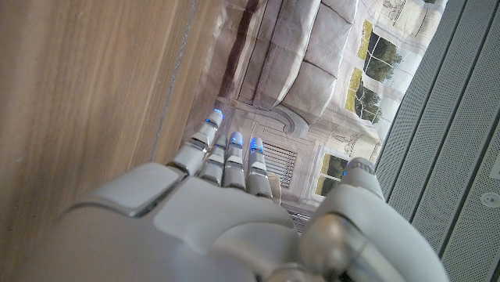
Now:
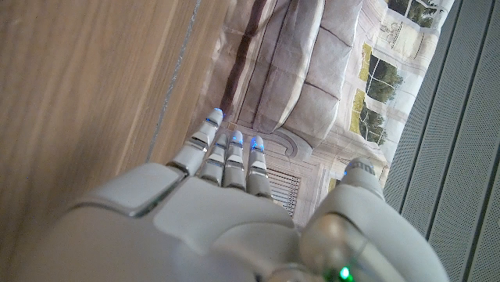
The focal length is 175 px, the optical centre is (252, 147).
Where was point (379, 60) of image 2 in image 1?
[379, 38]
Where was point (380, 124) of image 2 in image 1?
[375, 103]
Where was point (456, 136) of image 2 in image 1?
[453, 117]
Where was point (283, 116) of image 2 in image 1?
[282, 93]
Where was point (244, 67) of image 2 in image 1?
[244, 44]
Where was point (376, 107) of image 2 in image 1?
[373, 86]
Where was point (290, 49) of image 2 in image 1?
[290, 26]
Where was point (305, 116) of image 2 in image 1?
[302, 93]
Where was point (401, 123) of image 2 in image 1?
[396, 102]
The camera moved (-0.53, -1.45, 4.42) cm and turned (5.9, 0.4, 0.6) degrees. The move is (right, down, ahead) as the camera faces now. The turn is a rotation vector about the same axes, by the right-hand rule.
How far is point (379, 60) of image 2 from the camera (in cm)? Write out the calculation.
In image 1: (379, 38)
Lens distortion: small, but non-square pixels can throw off triangulation
Depth ~ 71.1 cm
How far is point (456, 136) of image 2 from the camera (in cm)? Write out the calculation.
In image 1: (453, 117)
Lens distortion: small
Without the rotation = (453, 117) rotated by (-5.9, -0.4, -0.6) degrees = (447, 133)
Disparity in x = 447 - 456 = -9 px, too small to triangulate
Depth ~ 115.1 cm
